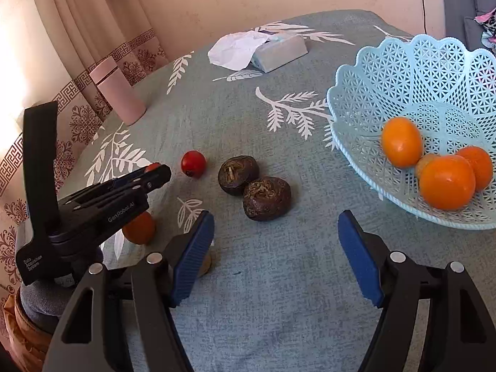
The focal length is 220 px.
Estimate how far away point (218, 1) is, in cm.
83.9
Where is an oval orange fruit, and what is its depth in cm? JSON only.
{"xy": [402, 144], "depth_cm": 14.5}
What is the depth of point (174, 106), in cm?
37.2
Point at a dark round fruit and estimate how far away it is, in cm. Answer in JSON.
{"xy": [267, 199], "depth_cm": 16.6}
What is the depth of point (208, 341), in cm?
11.1
